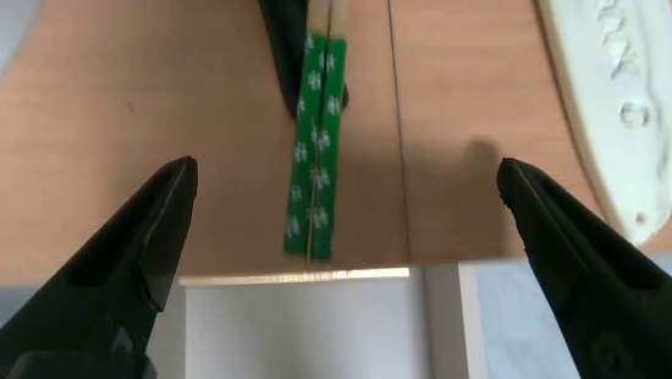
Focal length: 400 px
which farther pixel column 222, row 317 vs pixel column 54, row 250	pixel column 222, row 317
which farther pixel column 218, row 300 vs pixel column 95, row 116	pixel column 218, row 300
pixel column 423, row 130 camera distance	162 millimetres
depth to pixel column 241, row 197	153 millimetres
camera range to pixel column 343, row 226	154 millimetres
est. distance pixel column 218, row 300 to pixel column 241, row 197	412 millimetres
